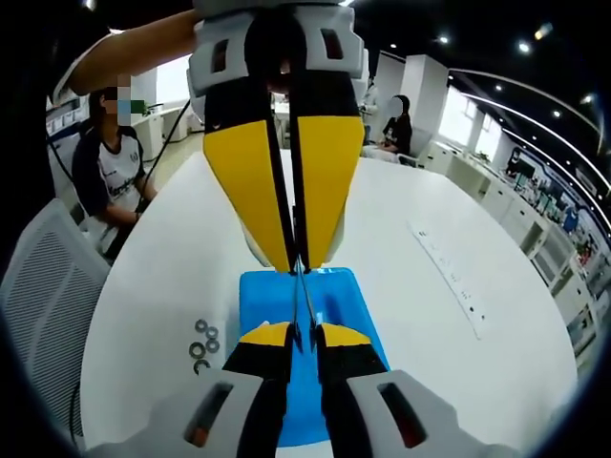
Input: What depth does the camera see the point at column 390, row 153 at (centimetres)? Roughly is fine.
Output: roughly 184 centimetres
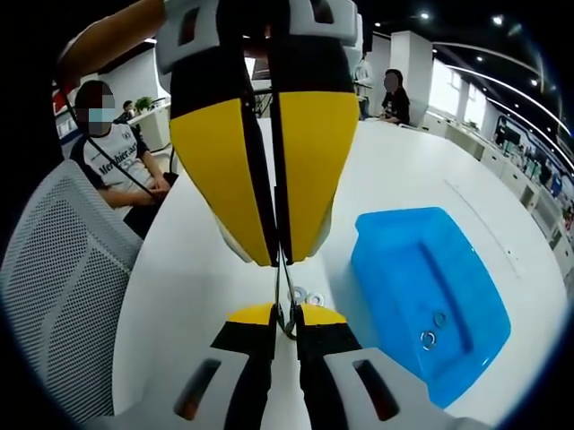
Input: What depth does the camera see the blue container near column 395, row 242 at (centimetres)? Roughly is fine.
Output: roughly 18 centimetres
